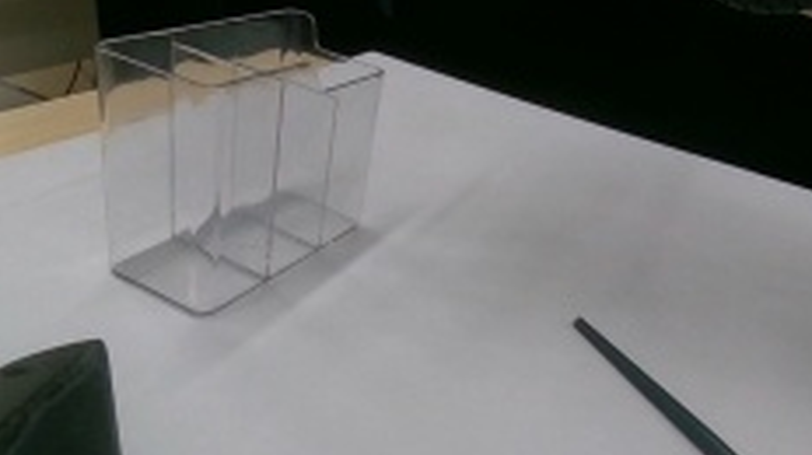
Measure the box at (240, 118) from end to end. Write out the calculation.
Real size ≈ 12.9 cm
Edges: (235, 17), (251, 293)
Apparent size = √((251 - 235)² + (293 - 17)²) = 276 px
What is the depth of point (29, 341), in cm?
29.6
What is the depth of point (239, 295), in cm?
34.0
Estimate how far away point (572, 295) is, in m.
0.39
